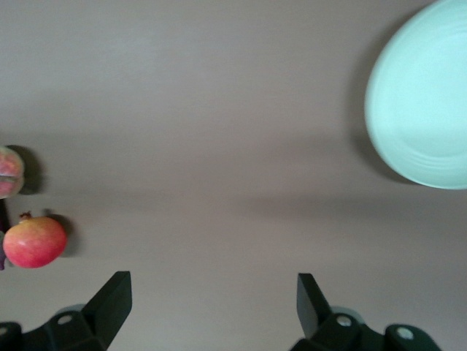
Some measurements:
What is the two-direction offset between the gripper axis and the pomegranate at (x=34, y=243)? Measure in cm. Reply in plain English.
The sideways and vertical offset from the gripper's axis to the pomegranate at (x=34, y=243) is 28.3 cm left and 6.7 cm down.
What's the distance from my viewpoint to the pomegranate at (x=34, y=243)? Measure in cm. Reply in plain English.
The camera is separated from the pomegranate at (x=34, y=243) by 41.3 cm.
